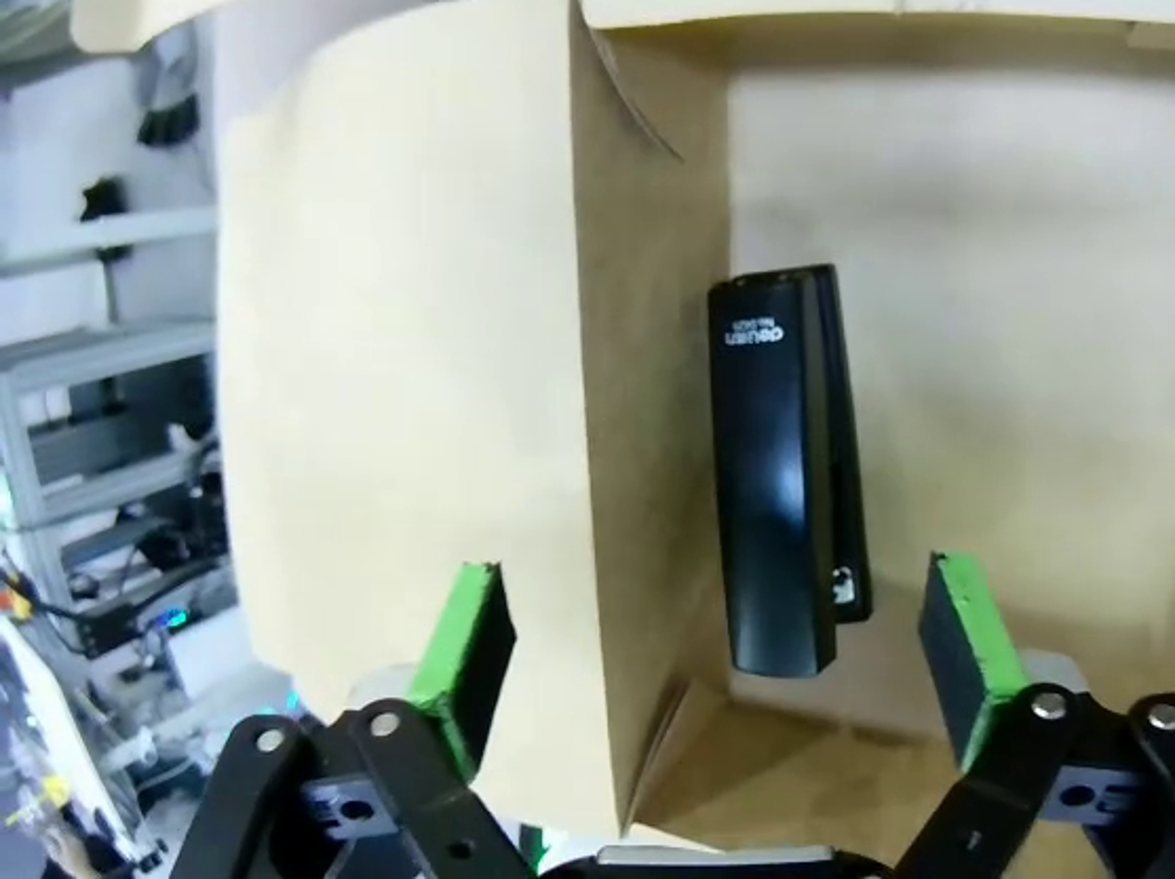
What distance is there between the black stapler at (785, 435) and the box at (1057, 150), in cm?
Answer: Looks like 11.2 cm.
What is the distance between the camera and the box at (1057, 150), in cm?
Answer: Looks like 19.2 cm.
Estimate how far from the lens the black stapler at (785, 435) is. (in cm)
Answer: Depth: 20.6 cm.
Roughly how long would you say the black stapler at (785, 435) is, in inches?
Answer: Estimated 4.5 in.
